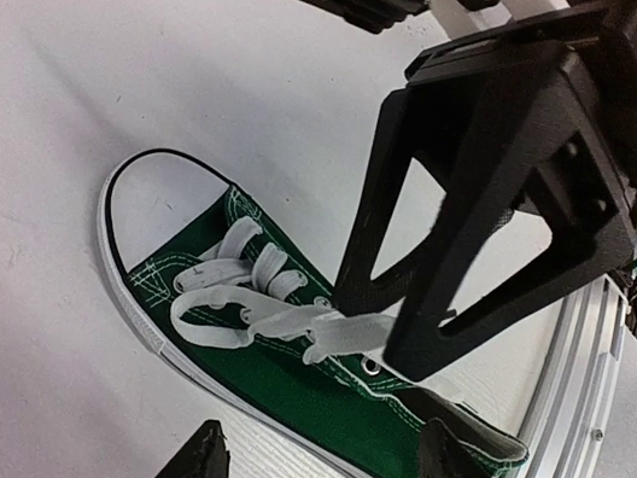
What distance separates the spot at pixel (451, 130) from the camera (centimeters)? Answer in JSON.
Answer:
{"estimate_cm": 13.1}
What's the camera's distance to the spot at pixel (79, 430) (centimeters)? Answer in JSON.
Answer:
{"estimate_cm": 16.6}
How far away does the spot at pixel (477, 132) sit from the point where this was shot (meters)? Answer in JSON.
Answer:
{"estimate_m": 0.091}
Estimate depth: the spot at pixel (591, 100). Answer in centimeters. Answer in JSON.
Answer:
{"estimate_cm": 7.9}
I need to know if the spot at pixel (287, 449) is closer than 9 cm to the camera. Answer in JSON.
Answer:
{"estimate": false}
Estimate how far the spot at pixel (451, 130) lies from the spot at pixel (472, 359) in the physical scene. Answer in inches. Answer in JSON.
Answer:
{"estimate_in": 7.7}
